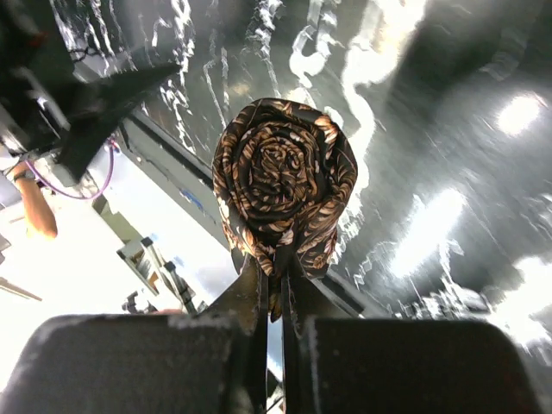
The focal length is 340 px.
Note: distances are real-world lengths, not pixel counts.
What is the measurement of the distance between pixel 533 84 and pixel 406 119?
0.06 meters

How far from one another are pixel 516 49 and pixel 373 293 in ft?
0.73

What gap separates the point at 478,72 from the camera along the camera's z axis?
0.14 m

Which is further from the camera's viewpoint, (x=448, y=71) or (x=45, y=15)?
(x=45, y=15)

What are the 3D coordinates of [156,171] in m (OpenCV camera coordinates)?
(-0.195, -0.063, 0.535)

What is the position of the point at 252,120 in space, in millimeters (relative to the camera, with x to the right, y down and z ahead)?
(-11, -36, 134)

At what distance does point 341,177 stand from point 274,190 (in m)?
0.03

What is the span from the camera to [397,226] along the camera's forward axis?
23.3 cm

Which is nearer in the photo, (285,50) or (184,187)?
(285,50)

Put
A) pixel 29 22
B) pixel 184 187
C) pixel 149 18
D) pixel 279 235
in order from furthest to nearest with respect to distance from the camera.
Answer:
pixel 184 187 > pixel 149 18 > pixel 29 22 > pixel 279 235

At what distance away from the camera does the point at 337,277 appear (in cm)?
33.3

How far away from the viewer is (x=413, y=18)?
0.15 metres

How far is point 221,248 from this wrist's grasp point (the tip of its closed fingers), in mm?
393

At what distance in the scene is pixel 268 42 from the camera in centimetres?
21.7

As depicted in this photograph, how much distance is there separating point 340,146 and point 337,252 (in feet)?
0.63

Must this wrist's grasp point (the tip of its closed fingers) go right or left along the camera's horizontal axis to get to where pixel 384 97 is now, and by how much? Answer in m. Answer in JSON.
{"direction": "right", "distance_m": 0.058}

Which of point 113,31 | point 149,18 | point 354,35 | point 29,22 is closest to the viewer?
point 354,35

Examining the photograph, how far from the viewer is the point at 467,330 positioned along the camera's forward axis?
34 mm

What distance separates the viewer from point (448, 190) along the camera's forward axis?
0.19 m

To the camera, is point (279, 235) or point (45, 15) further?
point (45, 15)

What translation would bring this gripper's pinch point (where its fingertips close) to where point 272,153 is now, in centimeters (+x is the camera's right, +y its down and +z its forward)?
(-0.1, -4.1, -2.0)

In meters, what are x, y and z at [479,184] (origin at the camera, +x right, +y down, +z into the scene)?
(0.103, -0.014, 0.172)

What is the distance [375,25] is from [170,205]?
1.654 feet

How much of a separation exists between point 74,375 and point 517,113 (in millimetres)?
173

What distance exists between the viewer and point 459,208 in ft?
0.62

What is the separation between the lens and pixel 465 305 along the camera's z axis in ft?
0.76

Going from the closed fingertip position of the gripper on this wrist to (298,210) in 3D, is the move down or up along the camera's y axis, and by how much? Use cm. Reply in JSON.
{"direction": "up", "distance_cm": 2.0}
